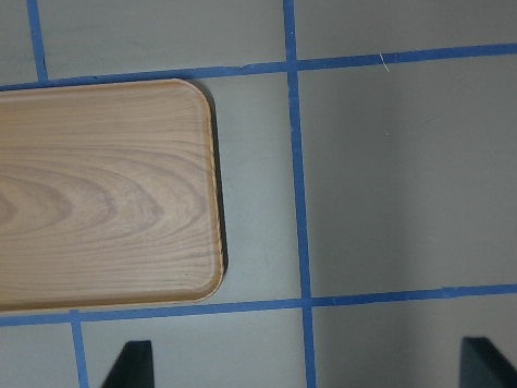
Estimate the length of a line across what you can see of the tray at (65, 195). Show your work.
True span ≈ 22.1 cm
Edges: (58, 88), (73, 307)
Apparent span = sqrt((73 - 58)^2 + (307 - 88)^2) = 220 px
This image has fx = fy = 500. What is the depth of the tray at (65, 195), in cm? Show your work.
Distance from the camera = focal length * true span / apparent span = 500 * 22.1 / 220 = 50.2 cm
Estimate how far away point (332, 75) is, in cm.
48.0
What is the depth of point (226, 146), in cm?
49.2
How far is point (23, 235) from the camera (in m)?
0.506
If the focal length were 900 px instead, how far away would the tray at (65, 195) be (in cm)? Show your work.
Distance from the camera = focal length * true span / apparent span = 900 * 22.1 / 220 = 90.4 cm
